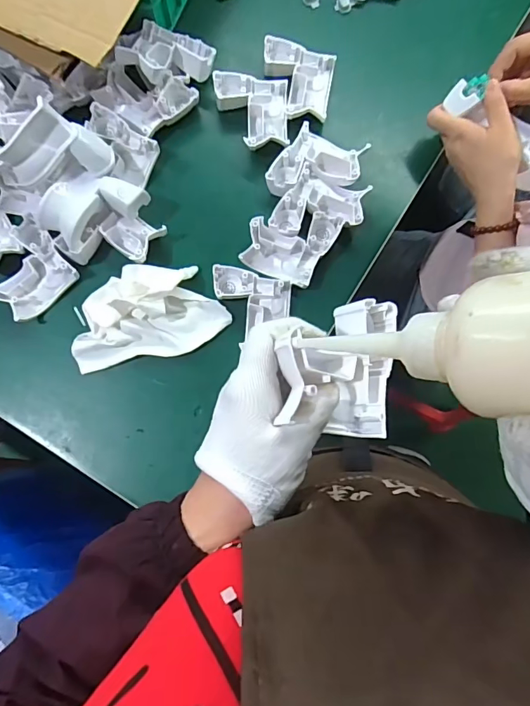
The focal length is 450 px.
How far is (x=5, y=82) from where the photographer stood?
1.808 ft

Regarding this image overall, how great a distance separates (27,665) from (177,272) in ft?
1.271

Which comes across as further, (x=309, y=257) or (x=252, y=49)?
(x=252, y=49)

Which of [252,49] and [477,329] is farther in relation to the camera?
[252,49]

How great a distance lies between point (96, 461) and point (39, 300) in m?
0.207

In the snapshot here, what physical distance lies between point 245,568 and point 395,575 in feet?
0.220

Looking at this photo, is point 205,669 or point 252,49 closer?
point 205,669

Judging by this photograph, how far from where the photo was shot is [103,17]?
0.490m

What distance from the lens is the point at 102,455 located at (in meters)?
0.543

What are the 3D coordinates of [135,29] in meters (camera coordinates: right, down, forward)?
(-0.158, -0.395, 0.554)

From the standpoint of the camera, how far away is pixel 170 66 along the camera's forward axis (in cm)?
57.9

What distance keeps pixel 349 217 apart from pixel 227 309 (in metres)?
0.184

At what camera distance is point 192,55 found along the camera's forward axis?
0.565 metres

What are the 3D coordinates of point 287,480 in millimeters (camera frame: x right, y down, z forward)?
(12, 70, 250)

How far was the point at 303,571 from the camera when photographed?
0.205m

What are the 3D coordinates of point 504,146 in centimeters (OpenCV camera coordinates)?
(26.4, -22.7, 49.9)

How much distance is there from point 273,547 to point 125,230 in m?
0.448

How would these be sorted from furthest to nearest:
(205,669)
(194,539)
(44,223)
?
(44,223) > (194,539) > (205,669)

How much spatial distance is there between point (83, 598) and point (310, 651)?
0.508 ft

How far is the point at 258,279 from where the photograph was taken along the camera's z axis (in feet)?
1.782

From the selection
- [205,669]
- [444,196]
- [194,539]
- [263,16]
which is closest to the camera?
[205,669]

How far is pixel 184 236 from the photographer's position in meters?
0.565

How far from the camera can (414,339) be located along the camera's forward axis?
189 mm
